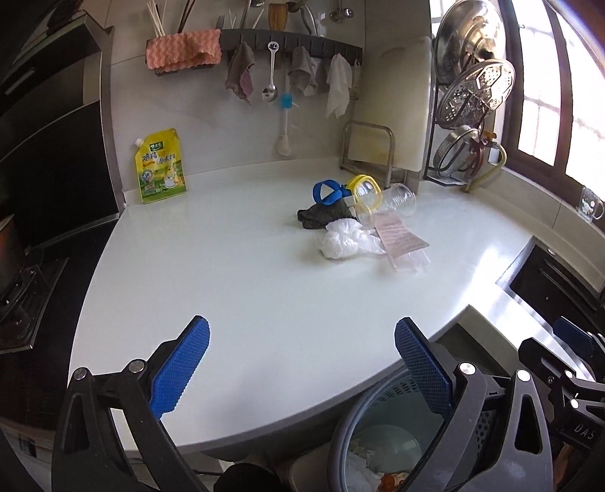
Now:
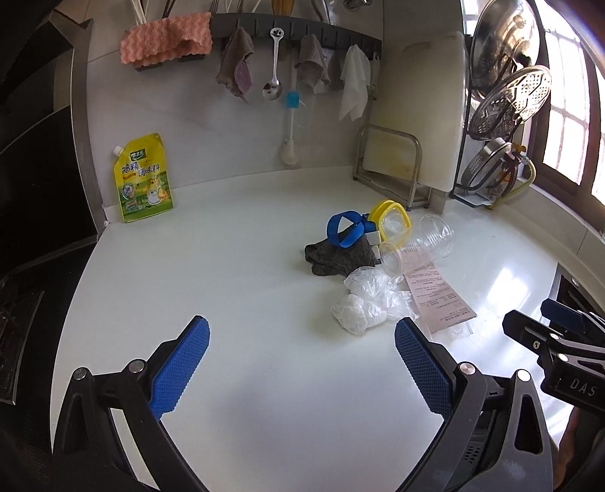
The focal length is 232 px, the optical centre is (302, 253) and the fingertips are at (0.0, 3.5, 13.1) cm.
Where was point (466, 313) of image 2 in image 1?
[421, 245]
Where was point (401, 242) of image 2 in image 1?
[374, 206]
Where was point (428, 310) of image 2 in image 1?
[393, 248]
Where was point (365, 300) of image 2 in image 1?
[340, 234]
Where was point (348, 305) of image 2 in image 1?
[327, 237]
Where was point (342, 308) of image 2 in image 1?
[323, 240]
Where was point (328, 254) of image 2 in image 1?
[314, 212]
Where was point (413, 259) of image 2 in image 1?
[384, 219]
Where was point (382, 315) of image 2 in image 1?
[354, 246]
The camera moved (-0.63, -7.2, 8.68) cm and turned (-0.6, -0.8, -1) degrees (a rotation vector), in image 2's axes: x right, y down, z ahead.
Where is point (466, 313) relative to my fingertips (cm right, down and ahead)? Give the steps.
Same point in image 1: (421, 245)
Lens distortion: too large to triangulate
Depth by eye ≈ 18.8 cm
Right of the camera ≈ 16.6 cm
Down from the camera ≈ 6.1 cm
From the fingertips = (right, down, depth) - fingertips = (16.6, 6.1, 18.8) - (0.0, 3.5, 13.1) = (16.6, 2.6, 5.7) cm
Between the fingers? no
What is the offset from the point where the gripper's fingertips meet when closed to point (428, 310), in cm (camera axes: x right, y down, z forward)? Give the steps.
Same point in image 1: (393, 248)
Lens distortion: too large to triangulate
Depth by eye ≈ 22.4 cm
Right of the camera ≈ 13.8 cm
Down from the camera ≈ 6.3 cm
From the fingertips = (right, down, depth) - fingertips = (13.8, 6.3, 22.4) - (0.0, 3.5, 13.1) = (13.8, 2.8, 9.3) cm
Between the fingers? no
